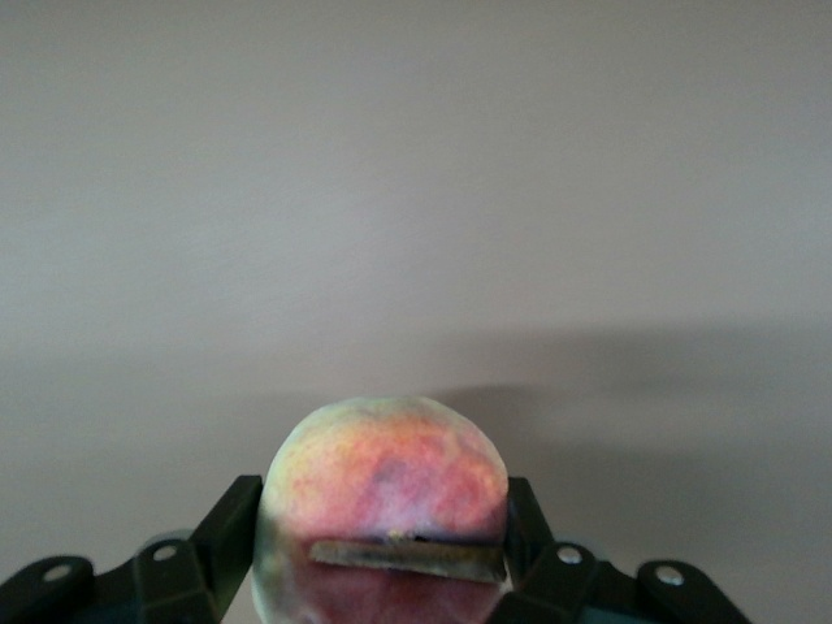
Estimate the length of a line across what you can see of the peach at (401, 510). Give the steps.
Physical span ~ 6.6 cm
Opposite edges: (259, 510), (506, 510)
Span in pixels = 506 - 259 = 247 px
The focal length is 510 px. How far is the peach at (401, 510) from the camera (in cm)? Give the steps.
Distance from the camera = focal length * physical span / span in pixels = 510 * 6.6 / 247 = 13.6 cm
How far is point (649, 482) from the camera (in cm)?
22.3
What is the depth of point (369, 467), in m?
0.127
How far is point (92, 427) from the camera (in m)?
0.257
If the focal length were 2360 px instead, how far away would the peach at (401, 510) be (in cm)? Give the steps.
Distance from the camera = focal length * physical span / span in pixels = 2360 * 6.6 / 247 = 63.1 cm
